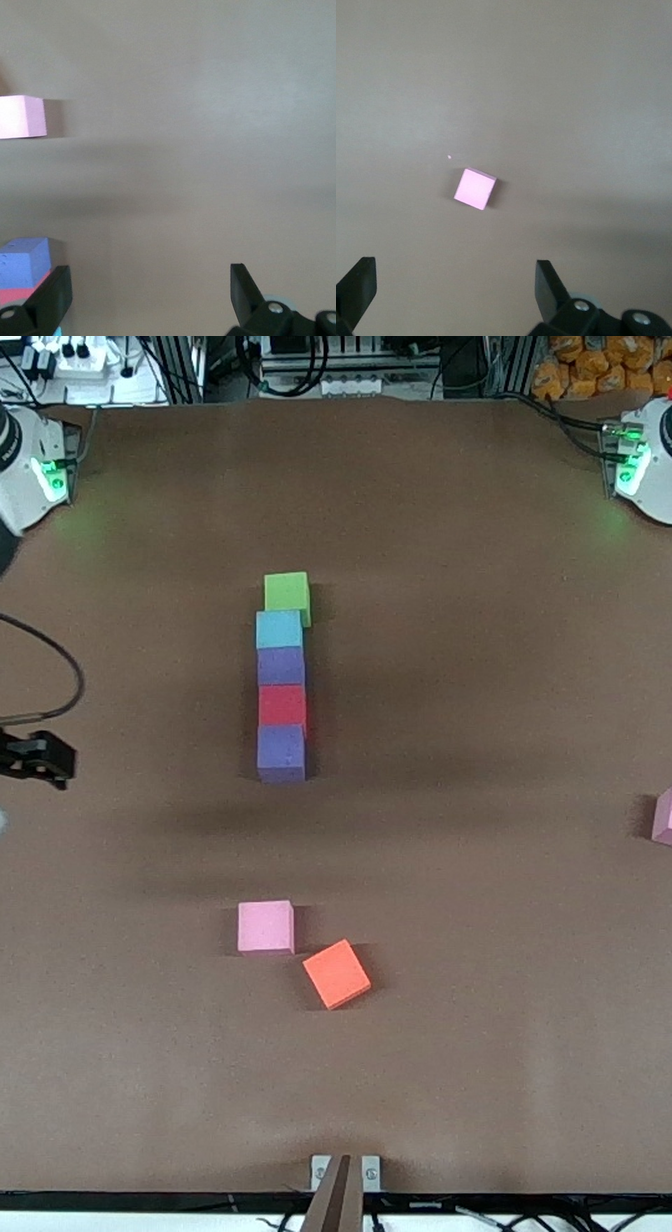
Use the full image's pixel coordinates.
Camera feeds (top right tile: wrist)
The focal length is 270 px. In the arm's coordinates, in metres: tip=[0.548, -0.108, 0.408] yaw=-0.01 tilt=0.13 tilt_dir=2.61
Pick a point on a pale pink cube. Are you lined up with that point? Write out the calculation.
Pale pink cube: at (476, 188)
Going straight down, the gripper lands at: (490, 195)
Gap right in the image ≈ -0.024 m
Gap up in the image ≈ 0.020 m
Image right, in the arm's axes = (cos(yaw), sin(yaw)) = (cos(-0.01), sin(-0.01)) = (1.000, -0.010)
Image up, in the arm's axes = (-sin(yaw), cos(yaw)) = (0.010, 1.000)
Move = gap right * image right + gap up * image up = -0.024 * (1.000, -0.010) + 0.020 * (0.010, 1.000) = (-0.024, 0.020) m
Goal = tip + move = (0.548, -0.108) + (-0.024, 0.020) = (0.524, -0.088) m
Distance to move = sqrt((-0.024)^2 + 0.020^2) = 0.031 m
Lined up (within 0.02 m)? 0.031 >= 0.02, so no
